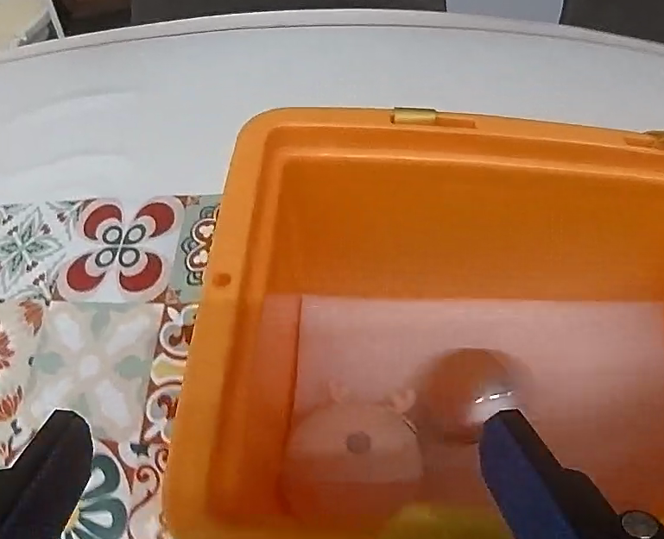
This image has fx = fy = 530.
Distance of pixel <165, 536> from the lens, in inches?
approximately 10.3 inches
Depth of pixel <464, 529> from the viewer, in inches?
approximately 4.9 inches
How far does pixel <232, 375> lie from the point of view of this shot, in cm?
approximately 17.3 centimeters
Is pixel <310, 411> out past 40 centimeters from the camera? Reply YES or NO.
NO
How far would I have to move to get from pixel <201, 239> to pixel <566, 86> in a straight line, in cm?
approximately 40.0 centimeters
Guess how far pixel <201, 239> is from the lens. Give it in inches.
approximately 15.0 inches
